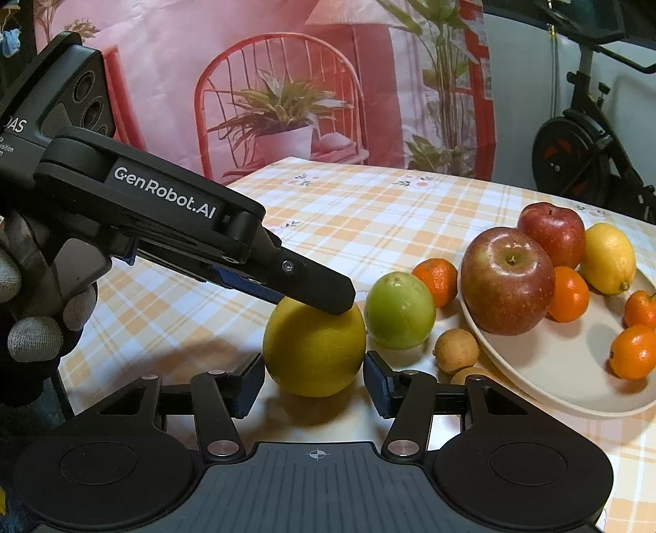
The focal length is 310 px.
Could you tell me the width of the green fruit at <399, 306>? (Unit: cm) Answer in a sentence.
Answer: The green fruit at <399, 306> is approximately 4.4 cm in width.
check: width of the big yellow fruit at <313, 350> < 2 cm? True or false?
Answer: False.
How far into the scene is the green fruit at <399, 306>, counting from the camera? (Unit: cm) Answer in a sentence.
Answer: In this image, the depth of the green fruit at <399, 306> is roughly 17.0 cm.
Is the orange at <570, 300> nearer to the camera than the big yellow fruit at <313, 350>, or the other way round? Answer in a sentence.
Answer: From the camera's viewpoint, the closer of the big yellow fruit at <313, 350> and the orange at <570, 300> is the big yellow fruit.
